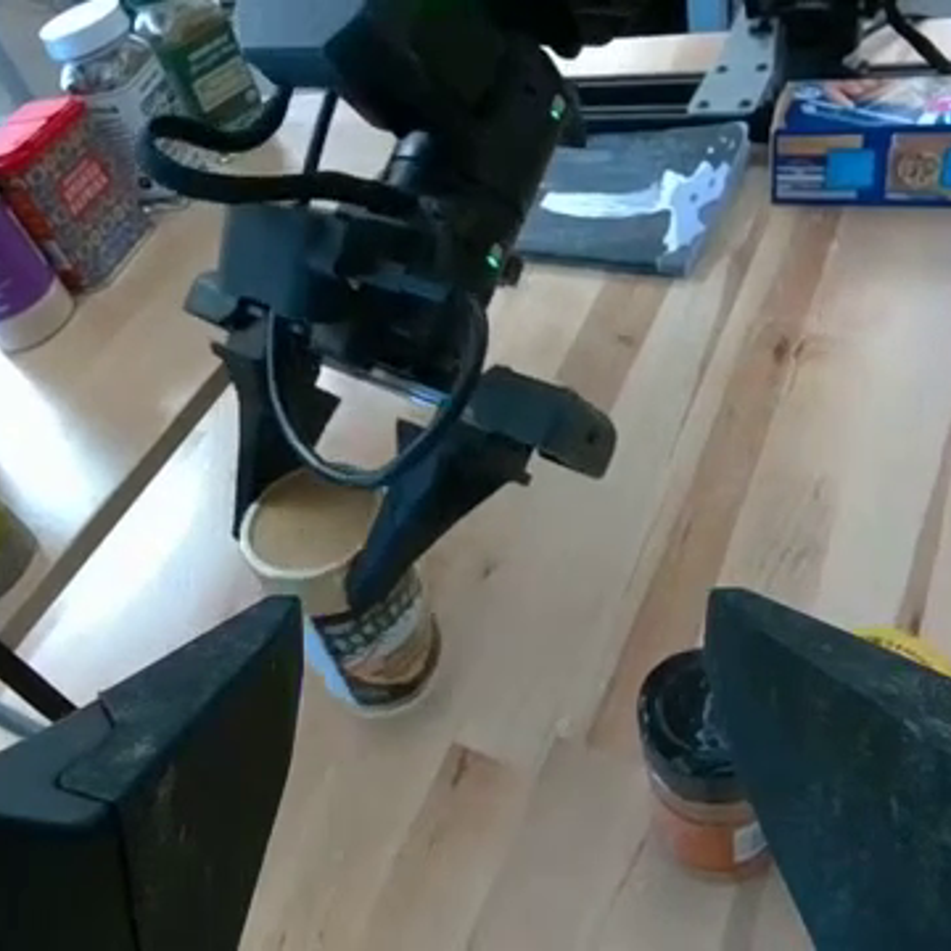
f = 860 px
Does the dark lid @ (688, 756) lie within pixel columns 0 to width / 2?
no
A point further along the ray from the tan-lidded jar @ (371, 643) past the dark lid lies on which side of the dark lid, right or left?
right
